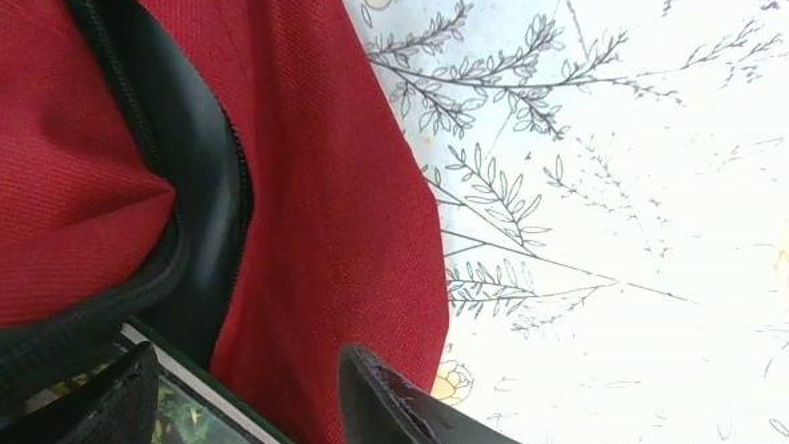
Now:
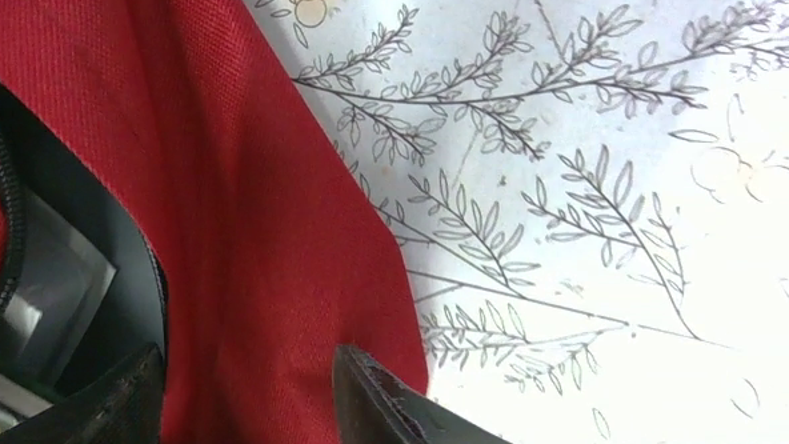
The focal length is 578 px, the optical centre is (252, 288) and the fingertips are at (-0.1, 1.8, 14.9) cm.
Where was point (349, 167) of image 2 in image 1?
[402, 138]
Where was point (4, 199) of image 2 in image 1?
[128, 104]
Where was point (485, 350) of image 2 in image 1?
[498, 301]
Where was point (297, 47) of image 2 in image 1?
[363, 25]
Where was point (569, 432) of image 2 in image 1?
[562, 374]
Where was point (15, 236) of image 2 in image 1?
[154, 151]
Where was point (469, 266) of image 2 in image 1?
[493, 227]
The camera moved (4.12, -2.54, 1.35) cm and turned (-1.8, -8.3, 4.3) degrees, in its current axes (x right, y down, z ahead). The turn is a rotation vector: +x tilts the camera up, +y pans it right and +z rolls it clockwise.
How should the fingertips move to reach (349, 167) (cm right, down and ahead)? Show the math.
Same point in image 1: (402, 138)
Lens distortion: small
Without the rotation = (402, 138) rotated by (1.8, 8.3, -4.3) degrees = (484, 96)
Parallax in x = 484 - 349 = 135 px
Pixels from centre = 484 - 252 = 232 px
Depth = (focal length × move right - pixels from centre × move ahead) / parallax = (578 × 4.12 - 232 × 1.35) / 135 = (2381.36 - 313.2) / 135 = 2068.16 / 135 = 15.3 cm
Right of the camera = (x - centre x) × depth / focal length = (349 - 252) × 15.3 / 578 = 2.6 cm
Down from the camera = (y - centre y) × depth / focal length = (167 - 288) × 15.3 / 578 = -3.2 cm
Offset = (right, down, depth) - fingertips = (2.6, -3.2, 15.3) - (-0.1, 1.8, 14.9) = (2.7, -5.0, 0.4) cm
Between the fingers? no
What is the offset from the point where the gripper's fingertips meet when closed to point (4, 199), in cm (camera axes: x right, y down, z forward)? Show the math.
Same point in image 1: (128, 104)
Lens distortion: small
Without the rotation = (128, 104) rotated by (1.8, 8.3, -4.3) degrees = (199, 95)
Parallax in x = 199 - 4 = 195 px
Pixels from centre = 199 - 252 = -53 px
Depth = (focal length × move right - pixels from centre × move ahead) / parallax = (578 × 4.12 - (-53) × 1.35) / 195 = (2381.36 - (-71.55)) / 195 = 2452.91 / 195 = 12.6 cm
Right of the camera = (x - centre x) × depth / focal length = (4 - 252) × 12.6 / 578 = -5.4 cm
Down from the camera = (y - centre y) × depth / focal length = (199 - 288) × 12.6 / 578 = -1.9 cm
Offset = (right, down, depth) - fingertips = (-5.4, -1.9, 12.6) - (-0.1, 1.8, 14.9) = (-5.3, -3.7, -2.3) cm
Between the fingers? no
